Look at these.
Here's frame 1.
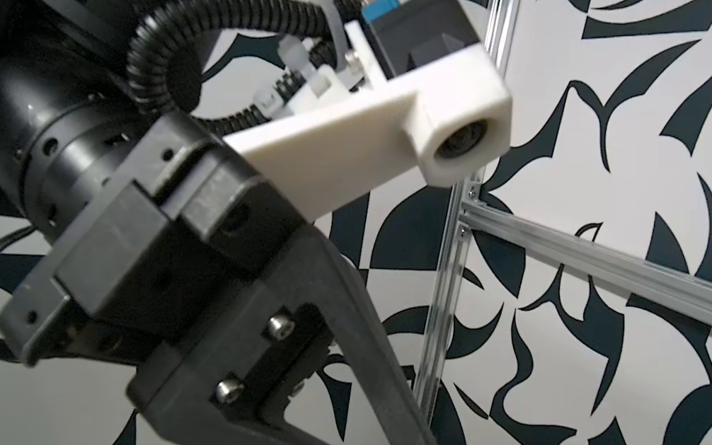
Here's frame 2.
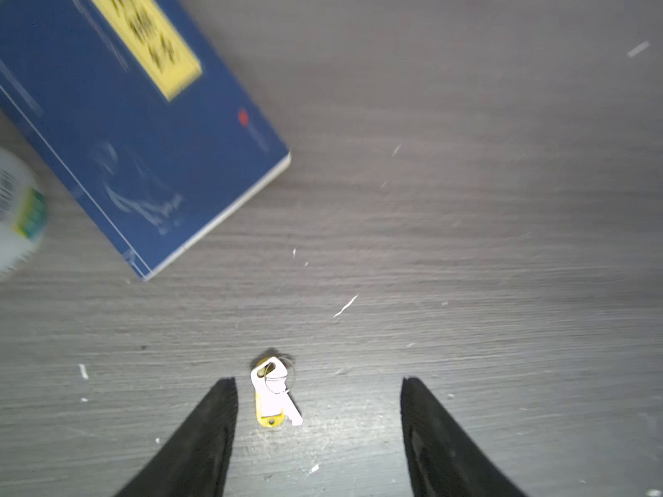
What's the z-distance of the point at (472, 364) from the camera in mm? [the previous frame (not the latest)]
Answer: Around 753 millimeters
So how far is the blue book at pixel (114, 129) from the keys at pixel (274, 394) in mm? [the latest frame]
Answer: Around 204 millimeters
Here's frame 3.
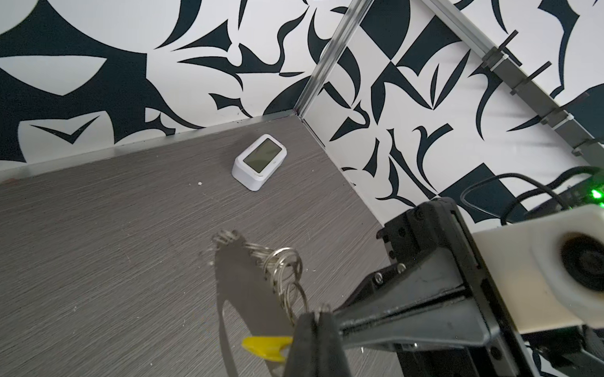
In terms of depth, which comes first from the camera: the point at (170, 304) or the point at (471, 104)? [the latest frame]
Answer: The point at (170, 304)
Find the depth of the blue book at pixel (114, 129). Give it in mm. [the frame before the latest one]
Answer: Around 172 millimeters
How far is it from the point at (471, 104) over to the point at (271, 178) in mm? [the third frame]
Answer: Around 494 millimeters
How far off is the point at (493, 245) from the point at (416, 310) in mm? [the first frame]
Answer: Around 178 millimeters
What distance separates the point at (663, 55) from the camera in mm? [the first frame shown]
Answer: Around 504 millimeters
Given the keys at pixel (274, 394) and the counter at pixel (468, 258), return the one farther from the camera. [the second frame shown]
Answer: The counter
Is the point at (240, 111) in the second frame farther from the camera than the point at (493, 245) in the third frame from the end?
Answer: No
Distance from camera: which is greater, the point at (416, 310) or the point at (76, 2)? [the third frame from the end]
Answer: The point at (416, 310)
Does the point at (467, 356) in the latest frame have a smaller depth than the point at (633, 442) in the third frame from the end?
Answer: Yes
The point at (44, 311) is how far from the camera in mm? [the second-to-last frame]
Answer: Around 177 millimeters
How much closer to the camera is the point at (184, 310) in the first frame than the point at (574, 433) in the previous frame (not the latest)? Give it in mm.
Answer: 137 millimeters
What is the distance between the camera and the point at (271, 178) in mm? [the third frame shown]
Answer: Around 662 millimeters
